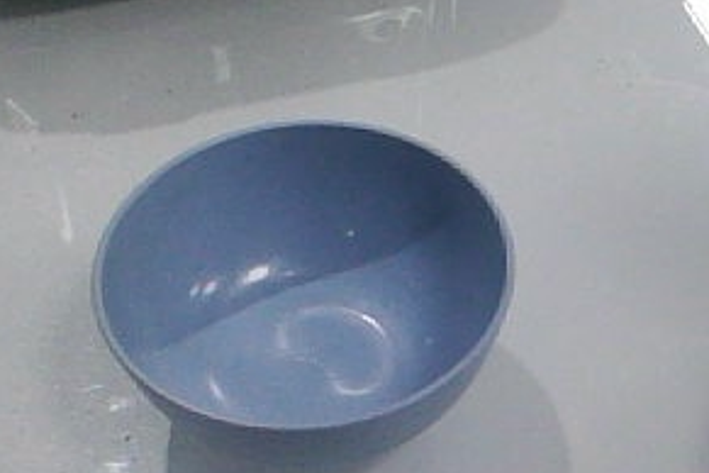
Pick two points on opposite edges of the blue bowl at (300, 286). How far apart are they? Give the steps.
Real size ≈ 13.1 cm
Edge pixels: (95, 275), (507, 294)
Apparent size = √((507 - 95)² + (294 - 275)²) = 412 px
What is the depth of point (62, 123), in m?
0.509
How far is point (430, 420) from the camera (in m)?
0.372
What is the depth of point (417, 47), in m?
0.535
